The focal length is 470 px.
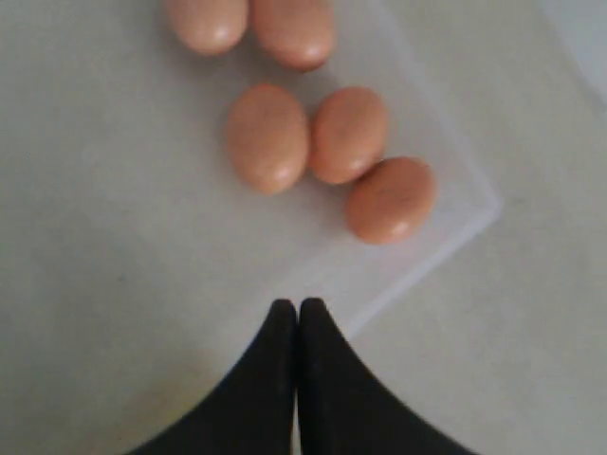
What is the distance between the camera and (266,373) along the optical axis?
8.2cm

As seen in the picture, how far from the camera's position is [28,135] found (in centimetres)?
22.1

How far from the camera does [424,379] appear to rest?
0.933 ft

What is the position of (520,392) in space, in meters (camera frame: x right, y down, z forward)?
(0.141, 0.120, 0.306)

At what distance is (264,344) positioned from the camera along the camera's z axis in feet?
0.302

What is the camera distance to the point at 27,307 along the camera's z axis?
21.7 cm

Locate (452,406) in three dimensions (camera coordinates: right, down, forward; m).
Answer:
(0.092, 0.122, 0.289)

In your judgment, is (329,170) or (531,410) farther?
(531,410)

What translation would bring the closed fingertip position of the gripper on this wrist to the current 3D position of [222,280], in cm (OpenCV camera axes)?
(-4.2, 0.6, 12.6)

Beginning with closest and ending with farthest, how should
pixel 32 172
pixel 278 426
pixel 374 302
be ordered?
pixel 278 426, pixel 32 172, pixel 374 302

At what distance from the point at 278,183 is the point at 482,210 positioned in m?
0.155

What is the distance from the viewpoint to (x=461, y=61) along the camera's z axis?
31.0 cm

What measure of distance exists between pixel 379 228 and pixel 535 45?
0.667 feet

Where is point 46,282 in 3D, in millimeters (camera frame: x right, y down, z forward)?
(-119, 34, 220)

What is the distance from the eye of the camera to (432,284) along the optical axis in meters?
0.290

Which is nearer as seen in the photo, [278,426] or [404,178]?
[278,426]

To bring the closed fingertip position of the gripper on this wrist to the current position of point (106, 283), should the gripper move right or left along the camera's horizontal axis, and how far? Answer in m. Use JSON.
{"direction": "left", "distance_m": 0.094}

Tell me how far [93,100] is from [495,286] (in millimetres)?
261

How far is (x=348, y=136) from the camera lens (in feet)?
0.749

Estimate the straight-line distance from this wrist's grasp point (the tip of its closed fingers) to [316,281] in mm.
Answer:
145

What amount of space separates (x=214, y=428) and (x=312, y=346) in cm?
3.0

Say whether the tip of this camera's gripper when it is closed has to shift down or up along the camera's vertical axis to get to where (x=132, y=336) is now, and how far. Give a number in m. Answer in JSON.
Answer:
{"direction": "down", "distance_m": 0.031}

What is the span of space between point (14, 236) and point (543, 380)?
324mm

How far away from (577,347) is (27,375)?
0.333m

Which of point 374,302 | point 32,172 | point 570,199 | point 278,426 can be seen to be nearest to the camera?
point 278,426

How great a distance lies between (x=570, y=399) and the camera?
0.320 metres
